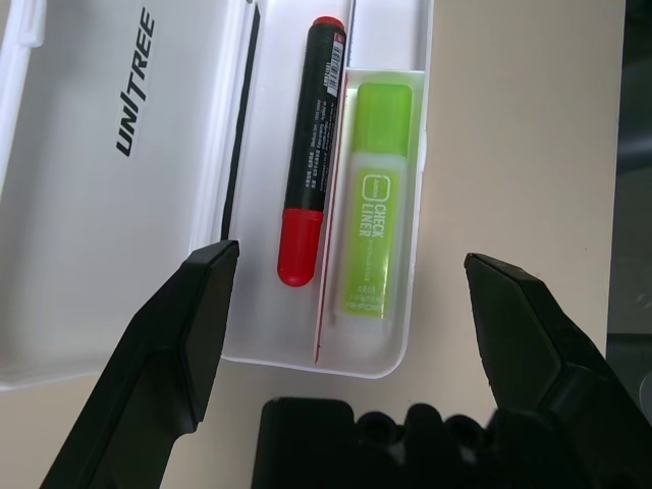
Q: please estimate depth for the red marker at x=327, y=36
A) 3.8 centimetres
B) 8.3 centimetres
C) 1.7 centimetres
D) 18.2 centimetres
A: D)
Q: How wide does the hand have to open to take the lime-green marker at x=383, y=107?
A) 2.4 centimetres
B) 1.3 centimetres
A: A)
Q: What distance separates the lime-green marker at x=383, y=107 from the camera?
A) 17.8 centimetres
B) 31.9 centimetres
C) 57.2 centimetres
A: A)
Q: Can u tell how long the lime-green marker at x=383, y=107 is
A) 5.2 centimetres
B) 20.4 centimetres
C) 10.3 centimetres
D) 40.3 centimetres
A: C)
